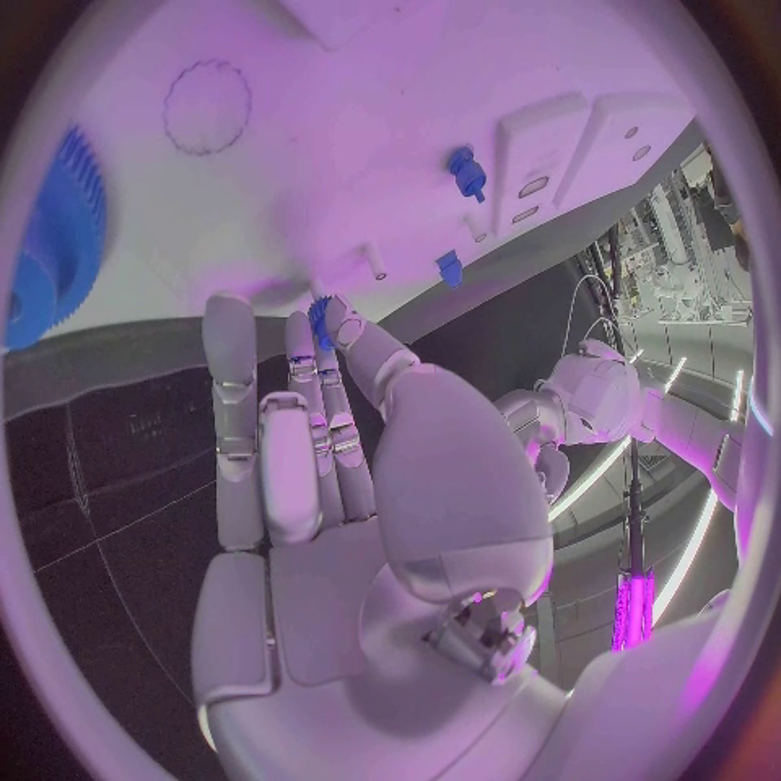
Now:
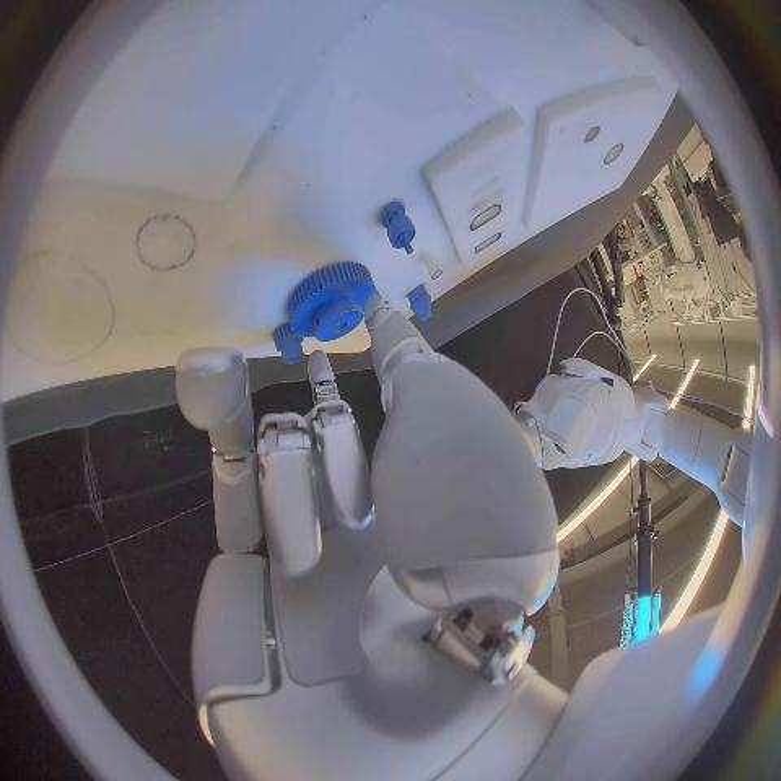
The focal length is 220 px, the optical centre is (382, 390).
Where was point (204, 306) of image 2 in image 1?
[224, 232]
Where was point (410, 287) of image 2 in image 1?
[441, 252]
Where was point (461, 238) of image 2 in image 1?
[506, 204]
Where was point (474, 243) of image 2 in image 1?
[514, 212]
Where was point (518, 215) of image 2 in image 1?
[553, 193]
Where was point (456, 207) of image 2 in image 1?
[515, 170]
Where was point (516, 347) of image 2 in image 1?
[516, 330]
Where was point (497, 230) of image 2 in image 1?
[536, 203]
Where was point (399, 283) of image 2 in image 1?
[435, 246]
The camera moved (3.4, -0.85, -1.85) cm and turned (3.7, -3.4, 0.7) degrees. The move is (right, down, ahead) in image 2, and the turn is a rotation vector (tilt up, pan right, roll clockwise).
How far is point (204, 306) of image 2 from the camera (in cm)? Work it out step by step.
Match in image 1: (224, 232)
Lens distortion: too large to triangulate
Estimated depth ≈ 8.5 cm
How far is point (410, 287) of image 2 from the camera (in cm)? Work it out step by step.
Match in image 1: (441, 252)
Lens distortion: too large to triangulate
Estimated depth ≈ 18.9 cm
